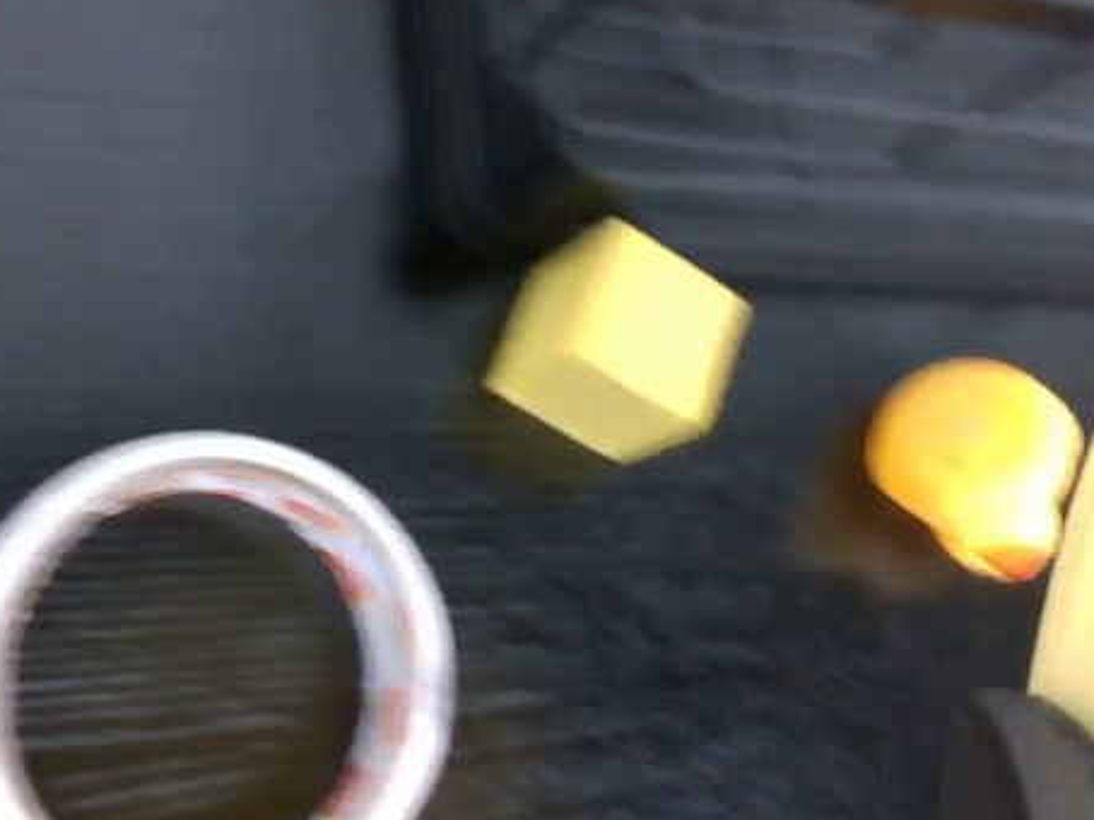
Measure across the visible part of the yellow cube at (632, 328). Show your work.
True size ≈ 5.3 cm
Edge pixels: (568, 437), (676, 254)
Size in pixels = √((676 − 568)² + (437 − 254)²) = 212 px
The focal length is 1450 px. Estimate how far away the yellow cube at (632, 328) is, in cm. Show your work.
Distance from the camera = focal length × true size / size in pixels = 1450 × 5.3 / 212 = 36.2 cm
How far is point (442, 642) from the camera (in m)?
0.335
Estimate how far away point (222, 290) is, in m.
0.335
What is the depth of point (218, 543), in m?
0.315
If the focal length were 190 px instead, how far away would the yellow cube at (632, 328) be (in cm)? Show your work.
Distance from the camera = focal length × true size / size in pixels = 190 × 5.3 / 212 = 4.8 cm
